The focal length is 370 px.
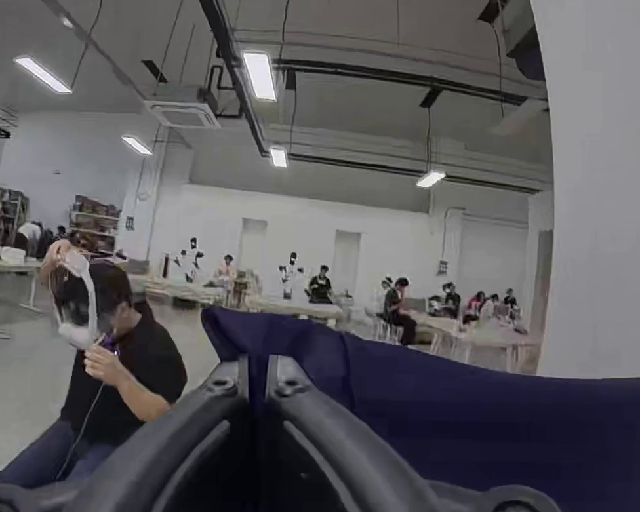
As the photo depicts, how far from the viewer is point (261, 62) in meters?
3.680

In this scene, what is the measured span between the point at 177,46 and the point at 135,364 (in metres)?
7.250

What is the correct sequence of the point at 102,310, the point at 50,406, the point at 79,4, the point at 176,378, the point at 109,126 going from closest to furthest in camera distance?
the point at 102,310, the point at 176,378, the point at 50,406, the point at 79,4, the point at 109,126

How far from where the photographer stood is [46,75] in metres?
3.953

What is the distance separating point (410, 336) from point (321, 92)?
5636mm

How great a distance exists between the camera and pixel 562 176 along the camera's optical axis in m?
1.221

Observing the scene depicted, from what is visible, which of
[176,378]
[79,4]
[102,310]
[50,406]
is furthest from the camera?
[79,4]

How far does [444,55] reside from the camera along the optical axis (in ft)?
19.127

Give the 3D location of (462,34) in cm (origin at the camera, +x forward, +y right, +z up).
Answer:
(525.5, 252.5, 356.8)

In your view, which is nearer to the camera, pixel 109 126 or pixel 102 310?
pixel 102 310

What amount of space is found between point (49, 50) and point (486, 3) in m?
8.729

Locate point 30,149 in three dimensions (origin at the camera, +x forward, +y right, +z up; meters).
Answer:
(8.333, -8.408, 2.962)

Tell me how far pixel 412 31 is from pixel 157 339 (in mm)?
6195

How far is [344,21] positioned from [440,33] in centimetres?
163.5

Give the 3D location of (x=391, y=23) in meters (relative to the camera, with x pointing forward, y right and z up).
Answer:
(5.259, 1.291, 3.725)

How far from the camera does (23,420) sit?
6.078 feet

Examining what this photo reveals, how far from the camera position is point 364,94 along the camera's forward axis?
314.40 inches

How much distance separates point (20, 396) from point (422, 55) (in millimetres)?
7244

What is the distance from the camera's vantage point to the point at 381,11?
16.425ft

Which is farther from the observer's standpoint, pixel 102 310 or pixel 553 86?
pixel 553 86

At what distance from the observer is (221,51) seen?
12.337 feet

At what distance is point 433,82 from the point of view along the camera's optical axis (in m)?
4.239

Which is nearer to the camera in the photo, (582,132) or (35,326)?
(582,132)
